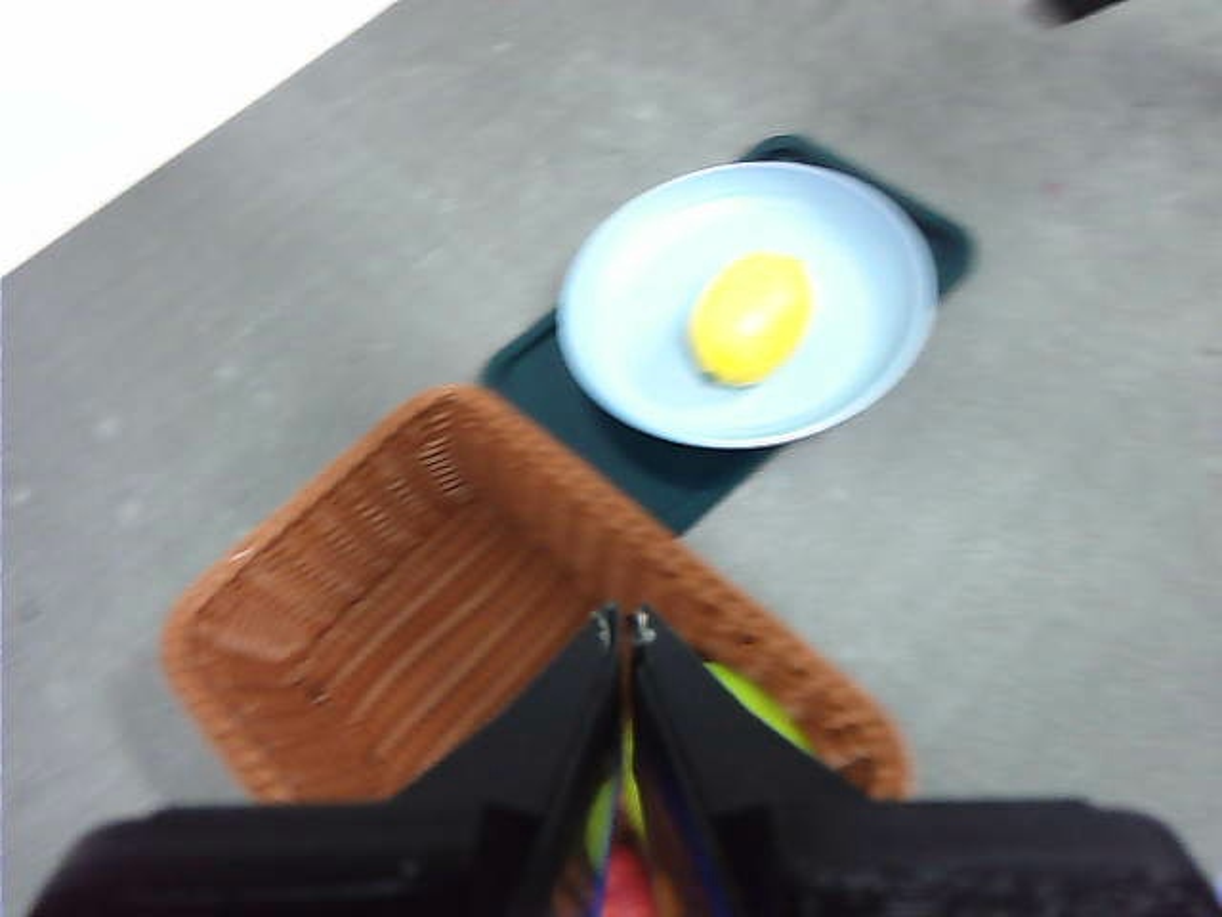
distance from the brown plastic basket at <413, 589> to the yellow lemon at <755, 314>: 23 cm
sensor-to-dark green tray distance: 46 cm
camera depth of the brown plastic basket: 45 cm
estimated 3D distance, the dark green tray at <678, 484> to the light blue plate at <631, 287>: 14 cm
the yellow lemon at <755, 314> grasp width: 7 cm
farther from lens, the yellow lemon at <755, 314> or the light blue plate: The light blue plate
